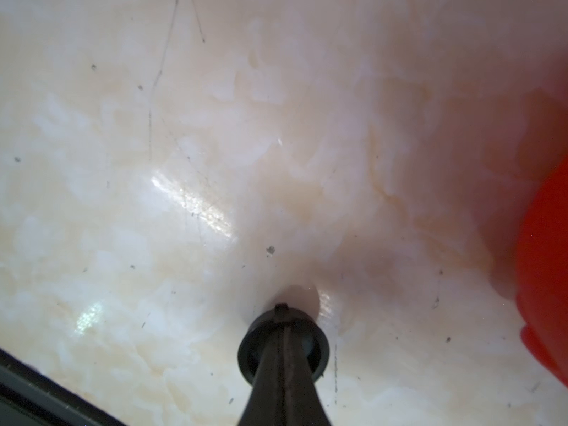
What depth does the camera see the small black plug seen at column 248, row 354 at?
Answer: 95 mm
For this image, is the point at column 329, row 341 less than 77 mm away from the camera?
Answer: no
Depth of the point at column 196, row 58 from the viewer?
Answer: 84 mm
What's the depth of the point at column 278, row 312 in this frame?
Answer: 98 mm
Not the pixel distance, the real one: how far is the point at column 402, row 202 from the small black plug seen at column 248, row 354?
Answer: 83 mm
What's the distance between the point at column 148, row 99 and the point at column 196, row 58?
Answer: 23 mm
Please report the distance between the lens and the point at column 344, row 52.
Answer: 82 mm
